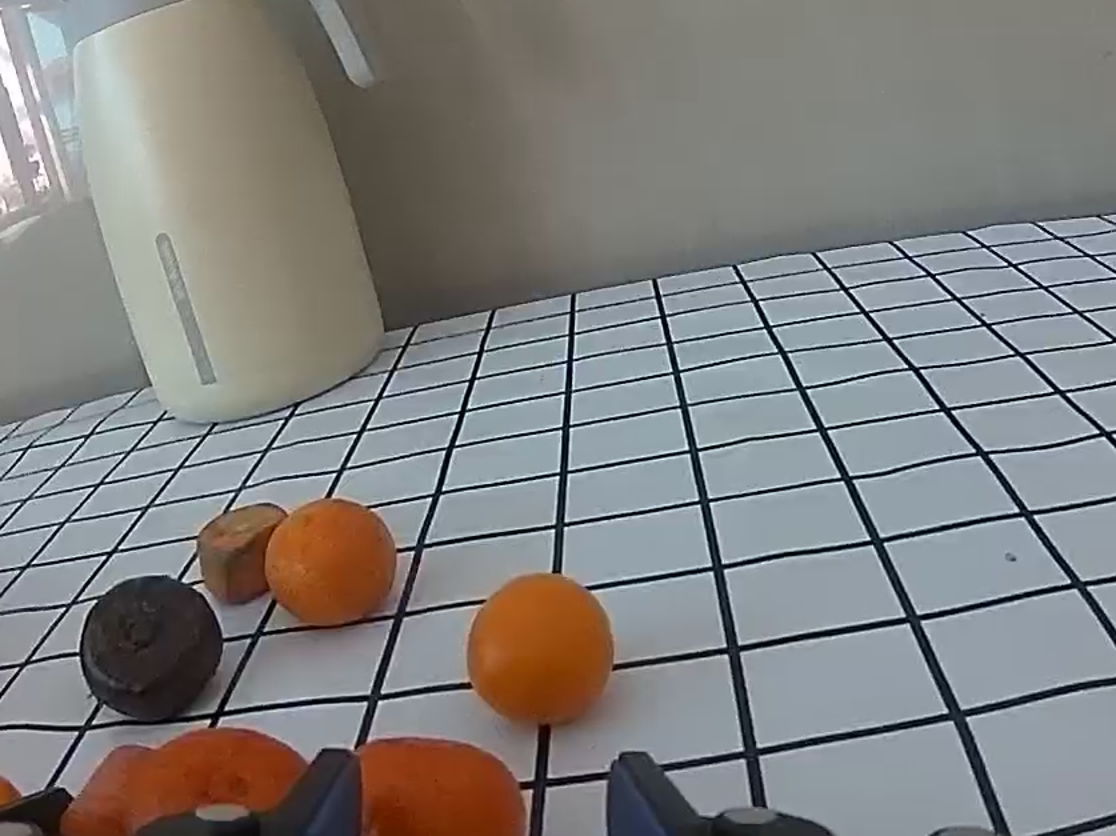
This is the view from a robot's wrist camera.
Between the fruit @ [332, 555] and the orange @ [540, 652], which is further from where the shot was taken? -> fruit
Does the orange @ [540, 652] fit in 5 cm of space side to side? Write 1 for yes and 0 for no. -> 1
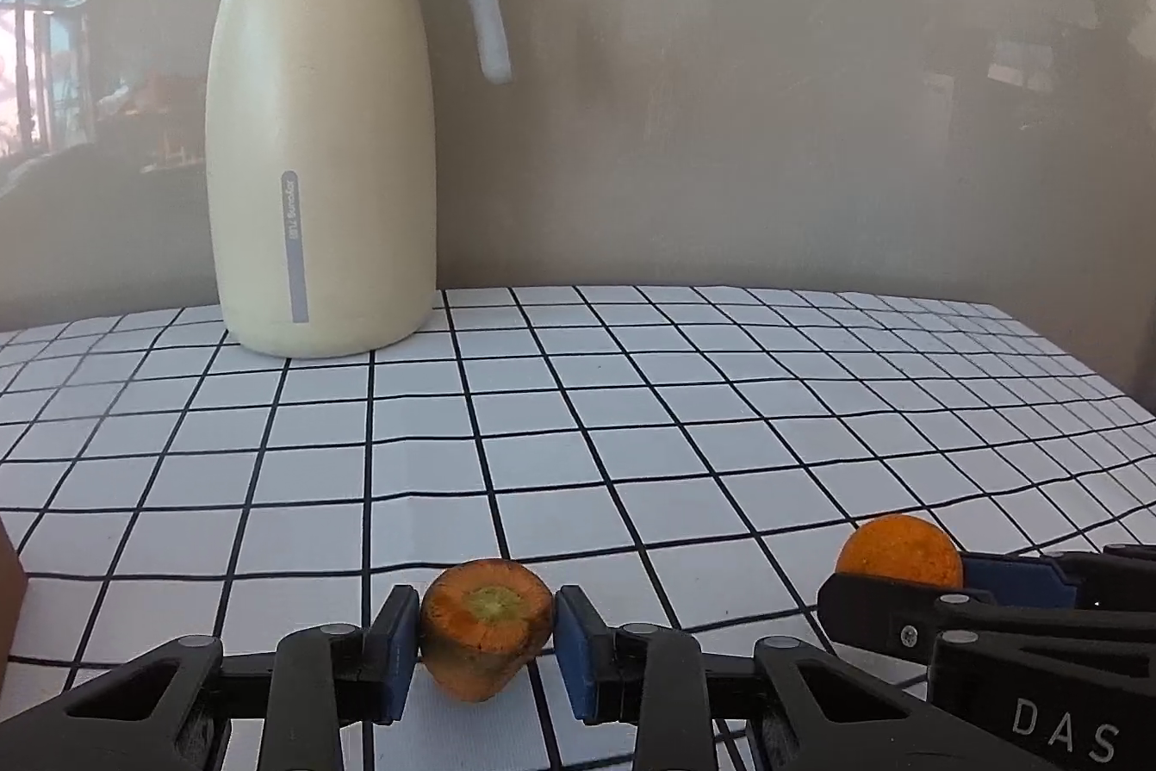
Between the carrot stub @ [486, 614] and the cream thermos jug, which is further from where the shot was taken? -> cream thermos jug
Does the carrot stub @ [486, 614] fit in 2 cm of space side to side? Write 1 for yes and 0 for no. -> 0
